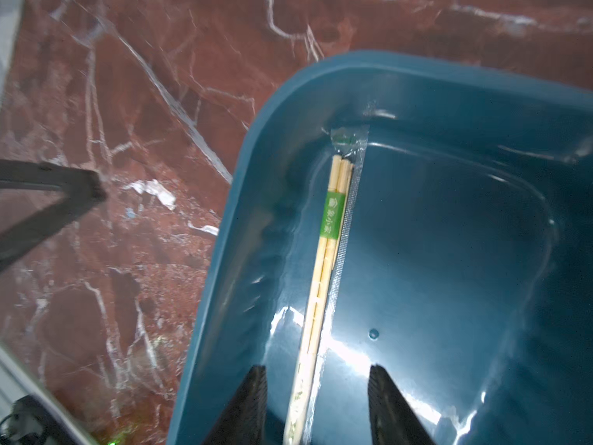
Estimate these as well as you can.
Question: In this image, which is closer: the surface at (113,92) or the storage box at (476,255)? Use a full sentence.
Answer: In the depth comparison of the surface at (113,92) and the storage box at (476,255), the closer one is the storage box at (476,255).

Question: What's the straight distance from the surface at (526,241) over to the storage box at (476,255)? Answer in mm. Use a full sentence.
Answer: From the surface at (526,241) to the storage box at (476,255) it is 25 mm.

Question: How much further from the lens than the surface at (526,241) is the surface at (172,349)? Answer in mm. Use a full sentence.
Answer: Along the depth axis, the surface at (172,349) lies beyond the surface at (526,241) by 93 mm.

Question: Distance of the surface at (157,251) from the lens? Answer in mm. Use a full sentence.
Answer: The distance from the camera to the surface at (157,251) is 225 mm.

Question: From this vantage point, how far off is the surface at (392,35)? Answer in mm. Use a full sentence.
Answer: The camera sees the surface at (392,35) at a depth of 154 mm.

